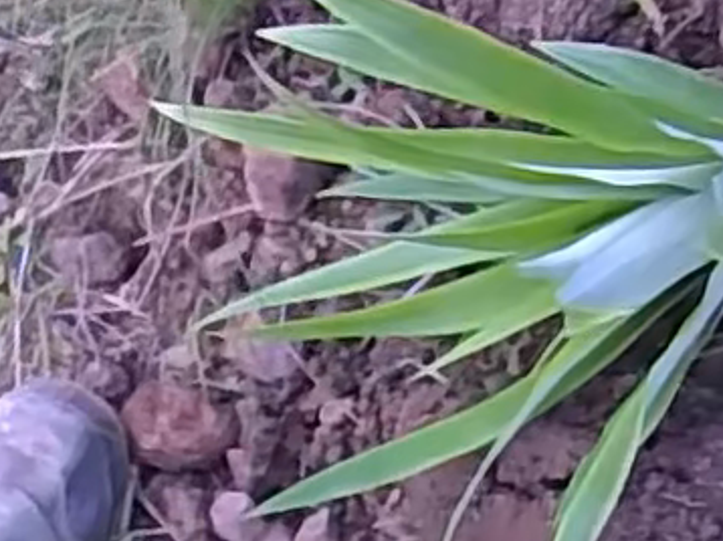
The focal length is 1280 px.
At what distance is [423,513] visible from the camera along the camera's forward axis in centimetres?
62.3

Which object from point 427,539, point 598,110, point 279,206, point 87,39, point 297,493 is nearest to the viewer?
point 598,110

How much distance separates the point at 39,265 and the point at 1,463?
147 millimetres

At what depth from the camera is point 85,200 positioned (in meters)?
0.801

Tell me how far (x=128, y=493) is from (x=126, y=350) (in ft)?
0.312

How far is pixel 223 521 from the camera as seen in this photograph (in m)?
0.698

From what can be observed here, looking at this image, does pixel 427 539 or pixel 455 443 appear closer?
pixel 455 443

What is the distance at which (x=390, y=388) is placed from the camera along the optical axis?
0.708 m

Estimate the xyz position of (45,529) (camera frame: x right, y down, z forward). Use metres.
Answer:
(-0.168, 0.138, 0.676)

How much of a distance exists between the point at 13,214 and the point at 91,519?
0.709 feet

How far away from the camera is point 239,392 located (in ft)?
2.424

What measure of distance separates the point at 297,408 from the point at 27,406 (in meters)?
0.148

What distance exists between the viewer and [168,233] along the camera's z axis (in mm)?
759

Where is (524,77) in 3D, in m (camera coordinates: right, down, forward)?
(0.062, -0.073, 0.486)

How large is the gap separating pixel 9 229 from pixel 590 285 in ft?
1.316

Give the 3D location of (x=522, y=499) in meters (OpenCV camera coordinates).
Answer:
(0.072, 0.103, 0.568)

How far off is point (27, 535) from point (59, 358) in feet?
0.418

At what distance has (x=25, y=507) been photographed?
67.7 cm

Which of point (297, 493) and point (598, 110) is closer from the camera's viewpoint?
point (598, 110)

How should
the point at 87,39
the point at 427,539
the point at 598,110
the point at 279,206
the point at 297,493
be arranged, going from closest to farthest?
1. the point at 598,110
2. the point at 297,493
3. the point at 427,539
4. the point at 279,206
5. the point at 87,39

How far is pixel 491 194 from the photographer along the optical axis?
0.623m

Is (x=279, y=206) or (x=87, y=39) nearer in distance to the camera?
(x=279, y=206)

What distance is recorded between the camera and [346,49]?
1.885ft
